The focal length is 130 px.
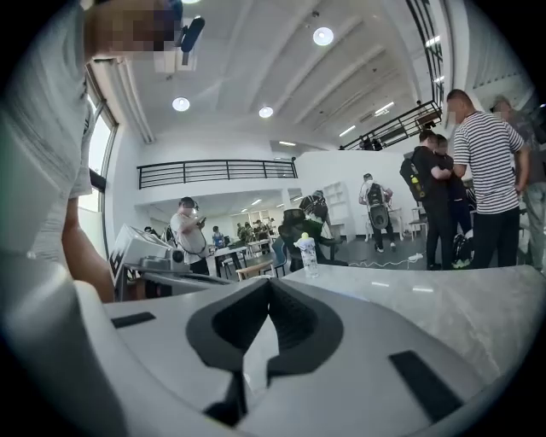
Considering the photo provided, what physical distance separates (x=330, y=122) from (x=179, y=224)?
8.523 meters

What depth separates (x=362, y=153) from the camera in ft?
10.360

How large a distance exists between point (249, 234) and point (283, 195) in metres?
2.175

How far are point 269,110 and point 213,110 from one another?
239.2 centimetres

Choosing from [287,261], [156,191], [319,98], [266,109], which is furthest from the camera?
[319,98]

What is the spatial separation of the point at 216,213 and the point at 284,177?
3603 mm

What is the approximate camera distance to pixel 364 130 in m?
5.654

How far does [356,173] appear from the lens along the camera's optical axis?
3433 millimetres

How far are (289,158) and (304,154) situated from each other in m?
1.081

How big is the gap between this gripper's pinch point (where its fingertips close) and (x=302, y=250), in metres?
0.591

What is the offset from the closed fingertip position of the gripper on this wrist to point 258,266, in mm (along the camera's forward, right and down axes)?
(1067, -114, 448)

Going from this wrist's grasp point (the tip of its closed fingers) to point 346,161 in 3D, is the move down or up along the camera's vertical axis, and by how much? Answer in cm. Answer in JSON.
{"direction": "up", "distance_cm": 175.8}

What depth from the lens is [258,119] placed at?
536.9 cm

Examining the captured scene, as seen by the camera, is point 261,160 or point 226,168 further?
point 261,160

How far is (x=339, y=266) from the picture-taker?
67.3cm

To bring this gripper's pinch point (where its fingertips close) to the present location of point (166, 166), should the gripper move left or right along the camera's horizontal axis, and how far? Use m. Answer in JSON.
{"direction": "left", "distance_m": 3.548}

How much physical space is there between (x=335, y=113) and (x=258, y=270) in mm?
8169

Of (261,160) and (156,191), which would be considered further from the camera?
(261,160)

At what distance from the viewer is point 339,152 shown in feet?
12.402

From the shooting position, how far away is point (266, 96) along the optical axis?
4319mm

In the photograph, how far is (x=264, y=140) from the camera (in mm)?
5484

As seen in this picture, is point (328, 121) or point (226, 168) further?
point (328, 121)

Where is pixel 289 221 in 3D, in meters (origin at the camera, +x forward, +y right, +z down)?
(1.669, 0.237, 0.093)

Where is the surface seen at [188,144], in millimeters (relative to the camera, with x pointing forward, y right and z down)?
(3941, -3108, -2600)

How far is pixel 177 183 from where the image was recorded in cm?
361.5

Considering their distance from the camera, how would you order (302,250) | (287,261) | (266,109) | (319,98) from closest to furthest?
(302,250), (287,261), (266,109), (319,98)

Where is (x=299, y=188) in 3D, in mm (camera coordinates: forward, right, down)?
(5734, 1296, -1203)
